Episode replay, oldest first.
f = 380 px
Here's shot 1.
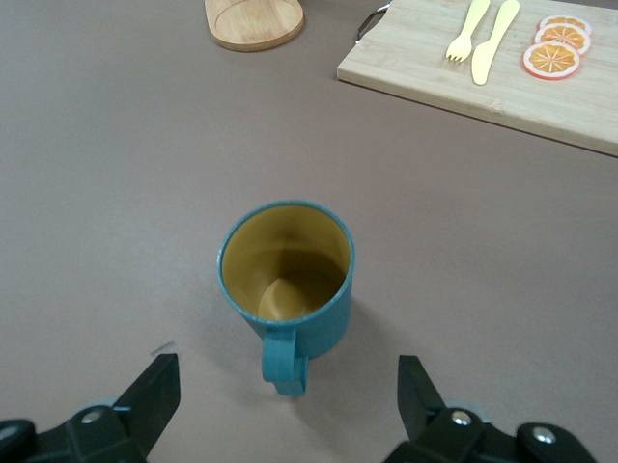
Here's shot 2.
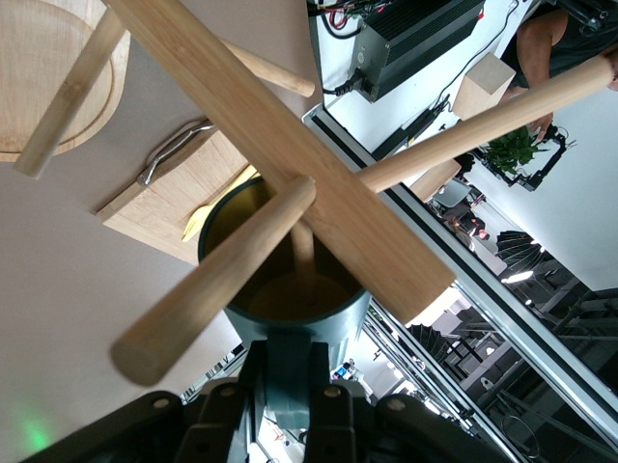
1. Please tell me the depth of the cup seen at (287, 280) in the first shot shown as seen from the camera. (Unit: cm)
32.0
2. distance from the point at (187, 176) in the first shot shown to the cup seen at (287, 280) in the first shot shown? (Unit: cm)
16.9
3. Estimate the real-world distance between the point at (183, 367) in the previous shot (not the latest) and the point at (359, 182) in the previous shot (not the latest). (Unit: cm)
22.9
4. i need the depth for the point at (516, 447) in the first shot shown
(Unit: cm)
9.8
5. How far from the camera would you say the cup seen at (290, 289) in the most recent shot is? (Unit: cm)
20.0
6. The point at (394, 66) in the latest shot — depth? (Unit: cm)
54.6
